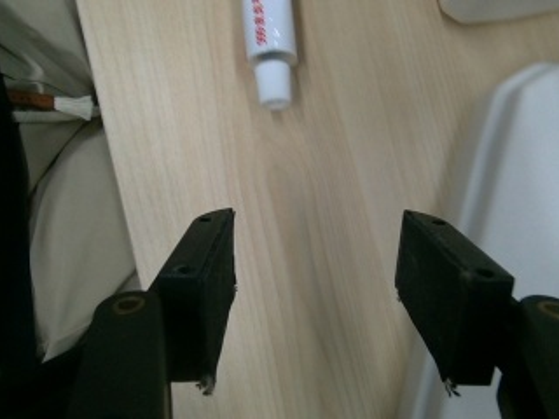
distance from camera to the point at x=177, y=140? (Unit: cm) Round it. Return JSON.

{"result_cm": 17}

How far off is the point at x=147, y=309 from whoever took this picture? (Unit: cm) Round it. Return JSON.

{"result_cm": 7}

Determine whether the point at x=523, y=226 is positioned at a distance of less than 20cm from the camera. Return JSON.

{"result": true}

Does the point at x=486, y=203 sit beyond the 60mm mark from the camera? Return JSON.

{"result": true}

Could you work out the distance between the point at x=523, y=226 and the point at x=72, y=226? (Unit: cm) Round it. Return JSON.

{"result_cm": 25}

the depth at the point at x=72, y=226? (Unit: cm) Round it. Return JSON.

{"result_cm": 25}

